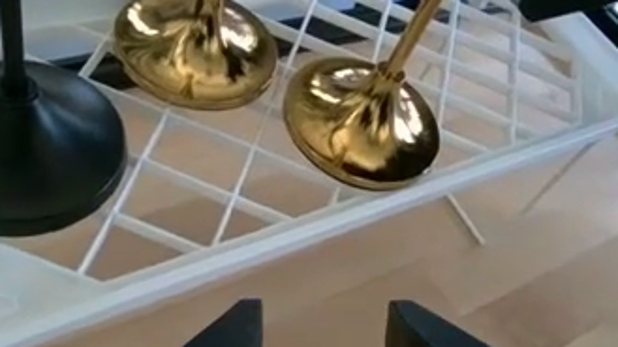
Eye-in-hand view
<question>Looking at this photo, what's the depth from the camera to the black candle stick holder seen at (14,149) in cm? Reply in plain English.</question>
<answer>About 17.7 cm from the camera.</answer>
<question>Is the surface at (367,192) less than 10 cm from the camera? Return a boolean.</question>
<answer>False</answer>
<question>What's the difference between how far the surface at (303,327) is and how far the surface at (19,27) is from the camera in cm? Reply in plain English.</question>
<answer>19.6 cm farther.</answer>
